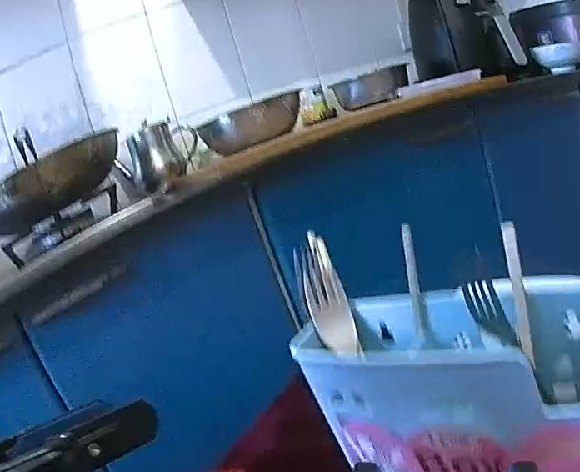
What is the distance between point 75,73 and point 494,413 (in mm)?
1189

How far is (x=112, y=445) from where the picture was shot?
0.18 meters

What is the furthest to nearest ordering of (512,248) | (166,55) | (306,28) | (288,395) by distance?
(306,28) → (166,55) → (288,395) → (512,248)

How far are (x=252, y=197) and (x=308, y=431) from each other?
40.5 cm

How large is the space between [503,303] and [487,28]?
1.10 meters

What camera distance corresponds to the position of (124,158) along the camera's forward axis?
3.791 ft

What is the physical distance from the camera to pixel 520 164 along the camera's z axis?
100.3 cm

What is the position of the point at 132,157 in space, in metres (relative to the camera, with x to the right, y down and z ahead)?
(-0.358, -0.185, 1.111)

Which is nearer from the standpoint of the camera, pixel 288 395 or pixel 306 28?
pixel 288 395

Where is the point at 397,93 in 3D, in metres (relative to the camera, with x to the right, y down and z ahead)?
(0.232, -0.339, 1.159)

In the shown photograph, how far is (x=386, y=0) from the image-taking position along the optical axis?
4.714ft

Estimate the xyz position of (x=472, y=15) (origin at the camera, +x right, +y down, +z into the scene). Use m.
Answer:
(0.406, -0.573, 1.149)

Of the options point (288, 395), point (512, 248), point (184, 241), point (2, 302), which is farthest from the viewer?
point (184, 241)

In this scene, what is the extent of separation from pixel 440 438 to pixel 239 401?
569 mm

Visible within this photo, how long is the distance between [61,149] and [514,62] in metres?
1.00

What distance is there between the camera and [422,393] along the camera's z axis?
24.3cm

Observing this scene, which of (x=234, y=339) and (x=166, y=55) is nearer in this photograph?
(x=234, y=339)

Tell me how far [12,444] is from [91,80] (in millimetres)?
1100

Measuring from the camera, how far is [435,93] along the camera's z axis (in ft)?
2.89

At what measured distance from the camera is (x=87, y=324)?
0.68 metres

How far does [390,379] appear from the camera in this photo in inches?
9.98

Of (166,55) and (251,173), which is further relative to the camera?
(166,55)

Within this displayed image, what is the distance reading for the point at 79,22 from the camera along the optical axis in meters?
1.10
